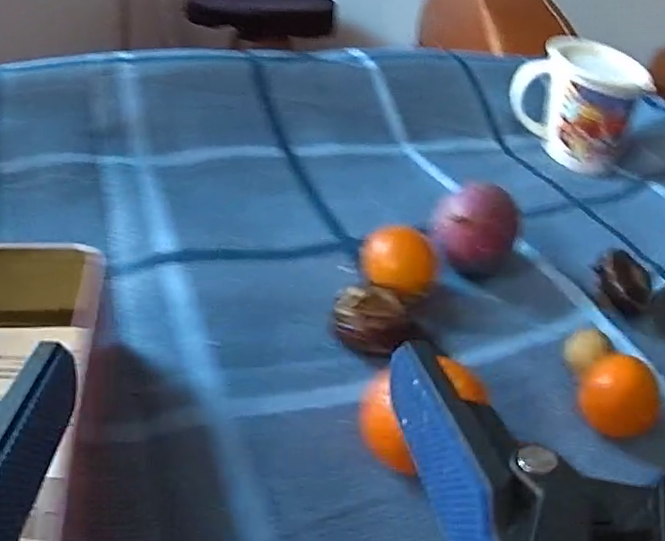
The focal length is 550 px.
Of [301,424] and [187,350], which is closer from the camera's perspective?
[301,424]

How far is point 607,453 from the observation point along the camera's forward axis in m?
0.21

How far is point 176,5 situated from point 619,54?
2.34 meters

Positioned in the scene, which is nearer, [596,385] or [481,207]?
[596,385]

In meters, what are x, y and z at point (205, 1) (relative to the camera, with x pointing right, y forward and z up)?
(-0.462, 1.889, 1.033)

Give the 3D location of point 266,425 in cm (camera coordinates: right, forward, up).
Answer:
(-2.3, 20.3, -5.9)

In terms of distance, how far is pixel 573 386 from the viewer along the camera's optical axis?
24.1 centimetres

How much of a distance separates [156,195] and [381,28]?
2.33 m

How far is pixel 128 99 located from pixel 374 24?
2257mm

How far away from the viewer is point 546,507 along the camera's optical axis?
72mm

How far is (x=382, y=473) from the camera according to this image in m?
0.20

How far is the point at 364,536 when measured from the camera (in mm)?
172

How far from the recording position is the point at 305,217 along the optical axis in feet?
1.10

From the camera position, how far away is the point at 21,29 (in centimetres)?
142.8

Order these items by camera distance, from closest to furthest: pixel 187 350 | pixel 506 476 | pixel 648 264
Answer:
pixel 506 476
pixel 187 350
pixel 648 264

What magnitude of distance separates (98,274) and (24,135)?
19.6cm

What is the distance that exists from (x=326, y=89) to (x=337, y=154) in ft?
0.22

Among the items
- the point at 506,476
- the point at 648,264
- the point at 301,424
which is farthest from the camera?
the point at 648,264

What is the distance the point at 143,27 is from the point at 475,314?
233.5cm

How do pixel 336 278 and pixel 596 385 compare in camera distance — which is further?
pixel 336 278

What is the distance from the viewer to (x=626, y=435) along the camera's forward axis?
208mm

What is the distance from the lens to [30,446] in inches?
3.20

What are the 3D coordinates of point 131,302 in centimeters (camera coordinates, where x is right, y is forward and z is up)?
(-9.5, 24.9, -1.6)
